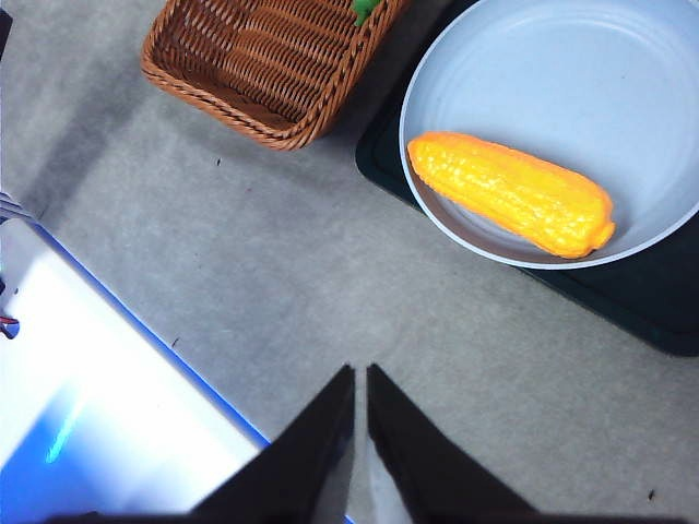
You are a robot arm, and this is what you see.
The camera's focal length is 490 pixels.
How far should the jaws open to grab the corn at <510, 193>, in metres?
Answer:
about 0.046 metres
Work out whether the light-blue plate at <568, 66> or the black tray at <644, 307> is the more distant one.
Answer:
the light-blue plate
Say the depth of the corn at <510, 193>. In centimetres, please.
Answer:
about 29.2 centimetres
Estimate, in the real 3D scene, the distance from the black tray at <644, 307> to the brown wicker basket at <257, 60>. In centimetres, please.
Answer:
about 35.4 centimetres
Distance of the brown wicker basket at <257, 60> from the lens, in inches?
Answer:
about 16.9 inches
